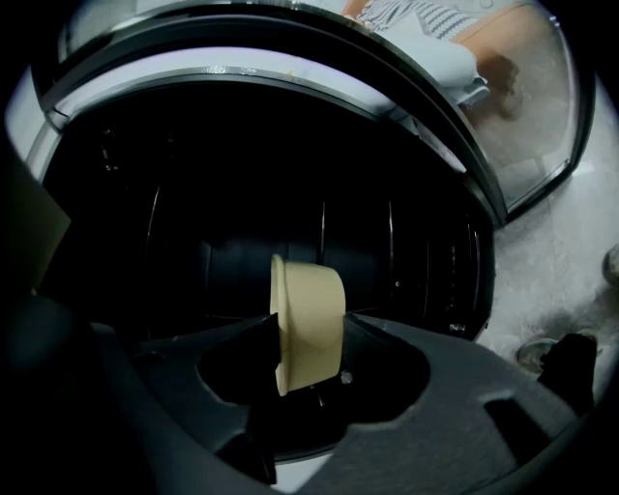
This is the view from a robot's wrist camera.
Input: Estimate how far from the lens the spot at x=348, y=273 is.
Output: Estimated at 42.3 cm.
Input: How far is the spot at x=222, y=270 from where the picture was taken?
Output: About 32.1 cm.
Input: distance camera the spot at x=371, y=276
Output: It's 45.1 cm away.
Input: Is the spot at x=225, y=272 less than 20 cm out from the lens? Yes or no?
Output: no
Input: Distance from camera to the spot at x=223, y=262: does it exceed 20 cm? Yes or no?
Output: yes
